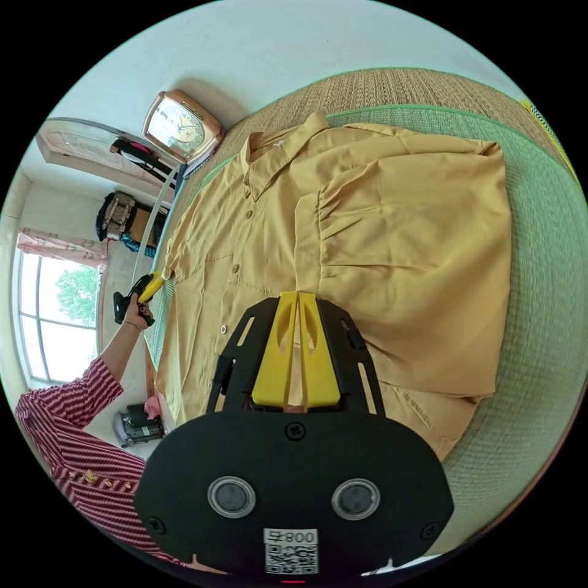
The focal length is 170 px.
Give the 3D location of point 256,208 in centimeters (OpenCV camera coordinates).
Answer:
(-7.6, -17.1, 30.3)

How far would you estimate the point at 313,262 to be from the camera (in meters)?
0.210

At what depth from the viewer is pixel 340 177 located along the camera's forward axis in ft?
0.647

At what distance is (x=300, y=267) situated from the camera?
220 millimetres

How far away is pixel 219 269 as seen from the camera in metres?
0.343

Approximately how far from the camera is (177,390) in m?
0.381

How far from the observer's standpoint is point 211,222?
1.334 feet

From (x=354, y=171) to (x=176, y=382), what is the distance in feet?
2.070

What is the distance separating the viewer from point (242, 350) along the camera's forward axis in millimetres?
77

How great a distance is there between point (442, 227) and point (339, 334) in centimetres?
16.6

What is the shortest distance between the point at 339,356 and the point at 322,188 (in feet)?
0.744

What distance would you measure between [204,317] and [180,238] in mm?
385

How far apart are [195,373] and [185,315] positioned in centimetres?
16.3

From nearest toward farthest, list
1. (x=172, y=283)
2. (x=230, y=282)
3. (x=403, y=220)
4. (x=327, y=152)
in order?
(x=403, y=220)
(x=327, y=152)
(x=230, y=282)
(x=172, y=283)

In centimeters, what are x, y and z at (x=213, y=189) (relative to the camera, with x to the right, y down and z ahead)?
(-25.7, -33.3, 43.8)

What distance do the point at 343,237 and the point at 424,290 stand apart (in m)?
0.107

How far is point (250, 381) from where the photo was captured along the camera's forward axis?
0.210 feet

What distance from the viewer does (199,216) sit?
0.462 metres

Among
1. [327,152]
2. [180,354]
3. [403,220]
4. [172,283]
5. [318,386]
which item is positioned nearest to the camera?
[318,386]

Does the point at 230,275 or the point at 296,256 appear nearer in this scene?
the point at 296,256

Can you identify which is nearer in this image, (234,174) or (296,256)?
(296,256)

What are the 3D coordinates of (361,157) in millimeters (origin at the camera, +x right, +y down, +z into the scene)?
(90, -192, 180)

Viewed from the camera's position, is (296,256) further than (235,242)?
No
